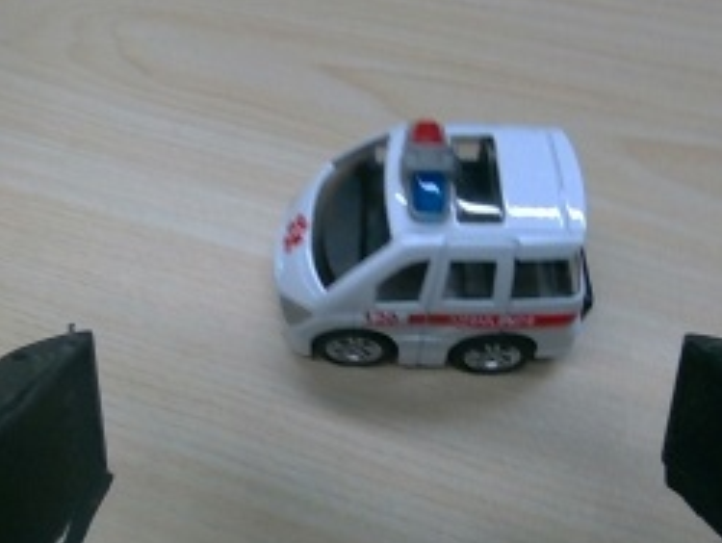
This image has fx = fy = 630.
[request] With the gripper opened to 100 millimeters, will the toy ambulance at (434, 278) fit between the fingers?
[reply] Yes.
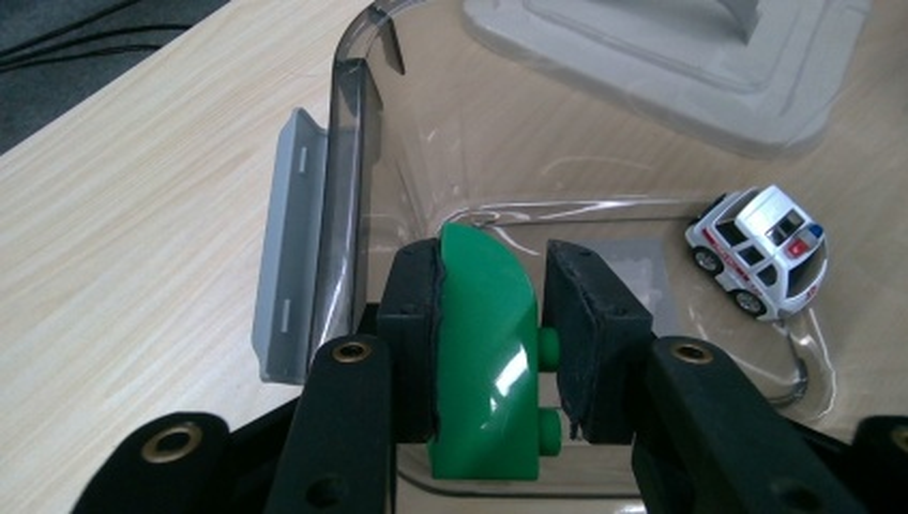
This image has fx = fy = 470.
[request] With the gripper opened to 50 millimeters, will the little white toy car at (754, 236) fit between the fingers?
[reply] No.
